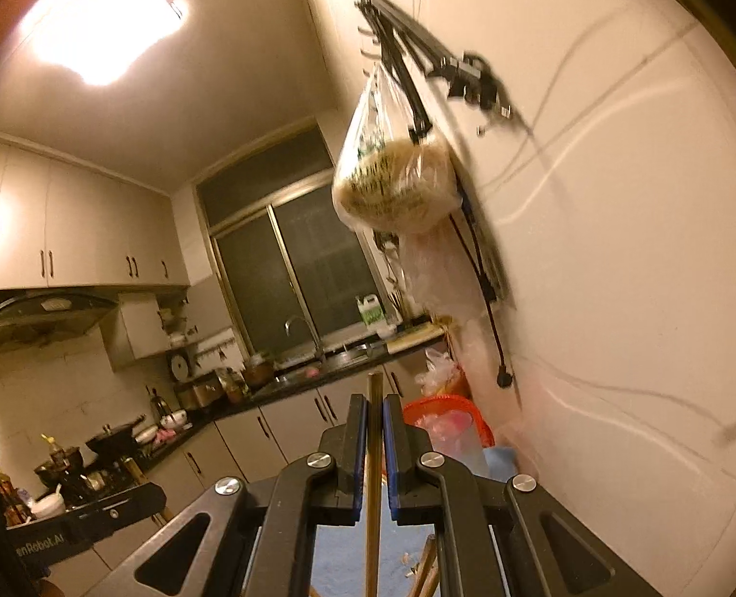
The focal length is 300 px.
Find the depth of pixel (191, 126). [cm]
About 148.9 cm.
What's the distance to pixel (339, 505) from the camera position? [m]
About 0.062 m.
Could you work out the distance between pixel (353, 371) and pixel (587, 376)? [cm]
About 124.1 cm.
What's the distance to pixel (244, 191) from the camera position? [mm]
About 2130 mm.
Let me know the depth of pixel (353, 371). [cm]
About 145.2 cm.
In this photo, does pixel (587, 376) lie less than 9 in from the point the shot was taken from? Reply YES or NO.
NO.
